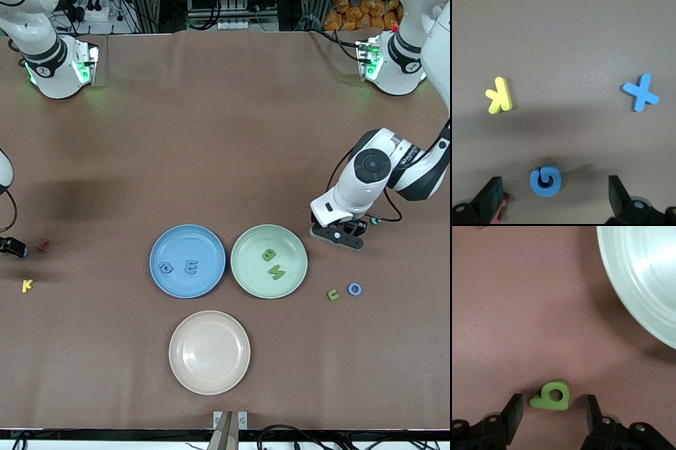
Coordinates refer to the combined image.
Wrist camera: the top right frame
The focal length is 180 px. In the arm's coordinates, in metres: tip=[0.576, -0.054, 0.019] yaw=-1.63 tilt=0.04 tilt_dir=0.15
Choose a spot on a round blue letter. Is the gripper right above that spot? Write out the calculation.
Round blue letter: at (545, 180)
Going straight down, the gripper lands at: (557, 171)
Gap right in the picture ~ -0.012 m
Gap up in the picture ~ -0.010 m
Picture right, in the arm's axes = (cos(yaw), sin(yaw)) = (cos(-1.63), sin(-1.63)) = (-0.059, -0.998)
Picture up, in the arm's axes = (-sin(yaw), cos(yaw)) = (0.998, -0.059)
Move = gap right * picture right + gap up * picture up = -0.012 * (-0.059, -0.998) + (-0.010) * (0.998, -0.059) = (-0.009, 0.013) m
New position = tip + move = (0.576, -0.054) + (-0.009, 0.013) = (0.567, -0.041) m
Length of the move = sqrt((-0.009)**2 + 0.013**2) = 0.016 m
Lined up (within 0.02 m)? 0.016 < 0.02, so yes
